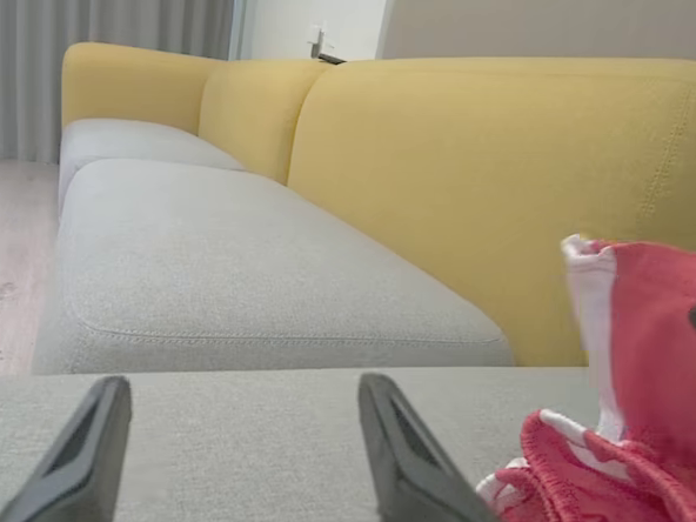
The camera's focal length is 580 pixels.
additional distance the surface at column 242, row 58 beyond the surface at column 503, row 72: 2.30 meters
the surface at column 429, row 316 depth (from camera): 0.71 meters
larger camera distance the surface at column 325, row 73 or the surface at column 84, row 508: The surface at column 325, row 73
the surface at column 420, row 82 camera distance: 1.17 meters
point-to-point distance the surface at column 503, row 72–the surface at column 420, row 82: 0.21 meters
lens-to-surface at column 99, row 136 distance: 1.91 meters
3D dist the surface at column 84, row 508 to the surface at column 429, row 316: 0.66 meters
